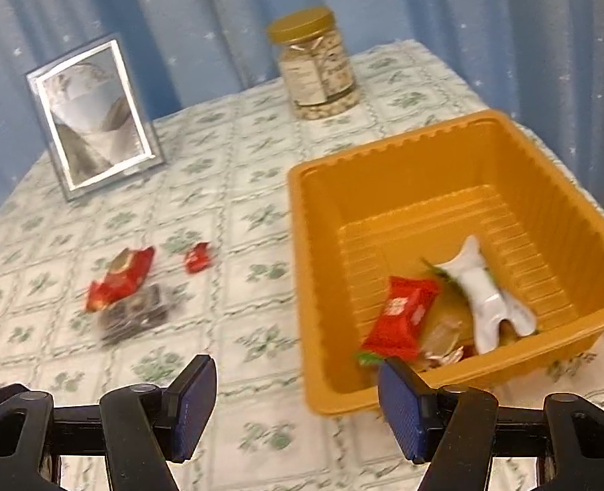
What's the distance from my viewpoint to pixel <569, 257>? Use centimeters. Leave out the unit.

32.1

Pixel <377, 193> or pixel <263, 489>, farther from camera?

pixel <377, 193>

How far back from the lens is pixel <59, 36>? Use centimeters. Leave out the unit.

82.4

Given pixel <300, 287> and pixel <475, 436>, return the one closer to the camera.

pixel <475, 436>

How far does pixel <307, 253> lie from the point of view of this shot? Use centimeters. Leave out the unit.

36.1

